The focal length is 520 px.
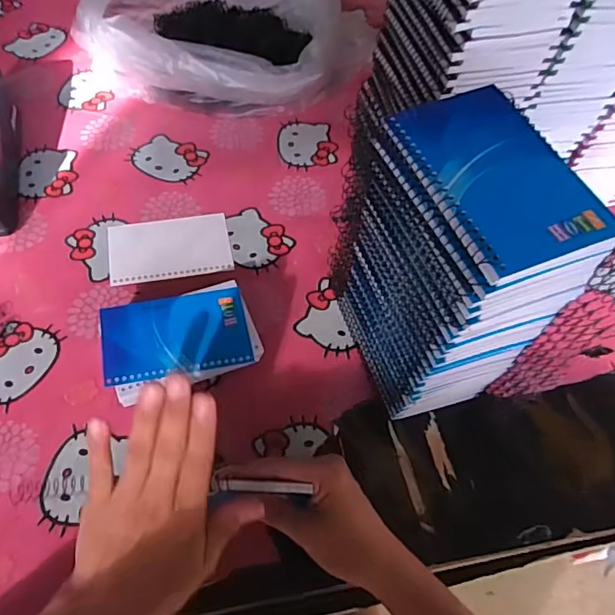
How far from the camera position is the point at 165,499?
1.065 feet

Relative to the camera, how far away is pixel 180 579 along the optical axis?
329 millimetres

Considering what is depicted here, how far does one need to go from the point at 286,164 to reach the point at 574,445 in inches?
16.88

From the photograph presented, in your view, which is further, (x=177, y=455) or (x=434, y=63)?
(x=434, y=63)

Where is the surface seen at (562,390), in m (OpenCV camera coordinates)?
(0.239, 0.079, 0.517)

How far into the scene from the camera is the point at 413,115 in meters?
0.330

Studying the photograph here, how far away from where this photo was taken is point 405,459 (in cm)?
46.6

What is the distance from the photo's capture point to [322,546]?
369 millimetres

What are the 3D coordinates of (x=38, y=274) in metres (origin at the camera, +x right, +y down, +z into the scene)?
(-0.285, -0.035, 0.526)

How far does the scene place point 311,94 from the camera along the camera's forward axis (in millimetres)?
684

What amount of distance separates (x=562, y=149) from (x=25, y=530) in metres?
0.612

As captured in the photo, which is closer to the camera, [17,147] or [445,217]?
[445,217]

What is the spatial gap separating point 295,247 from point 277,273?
40 millimetres

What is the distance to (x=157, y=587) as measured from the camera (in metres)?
0.324

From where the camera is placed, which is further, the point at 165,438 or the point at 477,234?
the point at 165,438

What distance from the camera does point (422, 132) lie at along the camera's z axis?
1.062 feet

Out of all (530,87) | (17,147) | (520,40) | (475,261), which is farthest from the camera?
(17,147)

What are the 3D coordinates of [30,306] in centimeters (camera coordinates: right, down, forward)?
(-28.3, -0.1, 50.4)

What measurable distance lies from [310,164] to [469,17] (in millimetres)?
286

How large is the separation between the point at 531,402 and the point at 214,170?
42.8cm

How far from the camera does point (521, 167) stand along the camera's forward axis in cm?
32.1

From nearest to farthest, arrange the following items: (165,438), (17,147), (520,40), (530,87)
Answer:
(165,438), (520,40), (530,87), (17,147)

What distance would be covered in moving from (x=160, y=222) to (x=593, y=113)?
1.449ft
